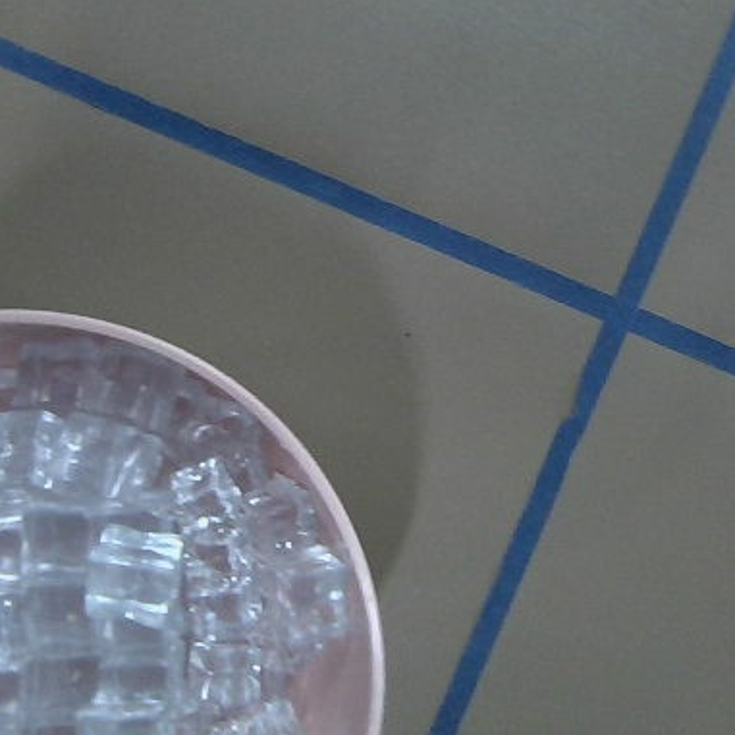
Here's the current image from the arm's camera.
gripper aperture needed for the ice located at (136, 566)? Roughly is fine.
About 3 cm
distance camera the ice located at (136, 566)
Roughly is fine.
About 28 cm
